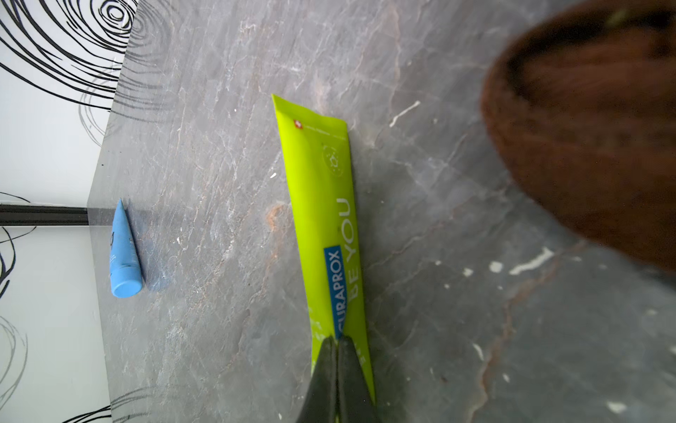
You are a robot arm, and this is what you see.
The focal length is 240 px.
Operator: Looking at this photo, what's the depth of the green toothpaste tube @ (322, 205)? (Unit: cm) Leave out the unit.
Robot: 9.7
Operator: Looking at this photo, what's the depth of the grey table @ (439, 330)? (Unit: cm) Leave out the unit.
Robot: 9.7
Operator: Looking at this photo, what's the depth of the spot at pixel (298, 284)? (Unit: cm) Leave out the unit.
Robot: 14.4
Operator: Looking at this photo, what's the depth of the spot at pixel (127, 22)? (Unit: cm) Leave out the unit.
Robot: 38.8
